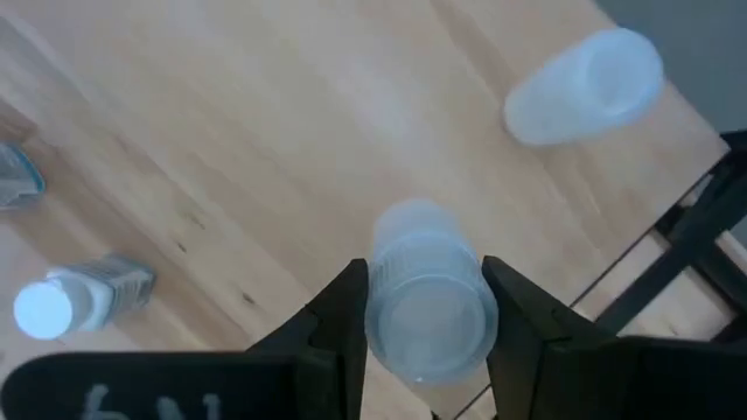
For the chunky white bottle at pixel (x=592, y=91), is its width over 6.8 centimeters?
Nope.
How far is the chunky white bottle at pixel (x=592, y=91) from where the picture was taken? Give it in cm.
11.7
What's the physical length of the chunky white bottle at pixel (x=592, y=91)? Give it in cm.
6.5
